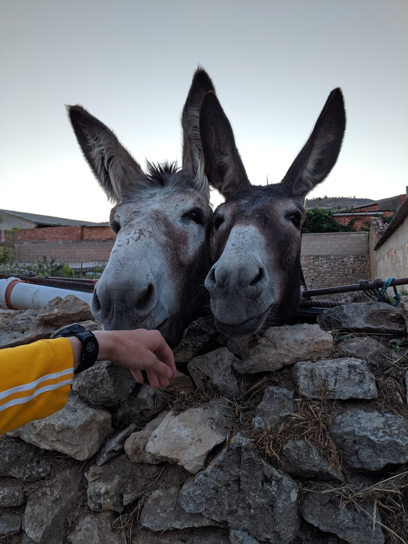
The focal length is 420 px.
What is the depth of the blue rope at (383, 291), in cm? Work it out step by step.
Opposite edges: (391, 277), (382, 301)
Real size ≈ 7.8 cm
Size in the image = √((391 - 382)² + (301 - 277)²) = 26 px
Distance = focal length × real size / size in the image = 420 × 7.8 / 26 = 126.0 cm
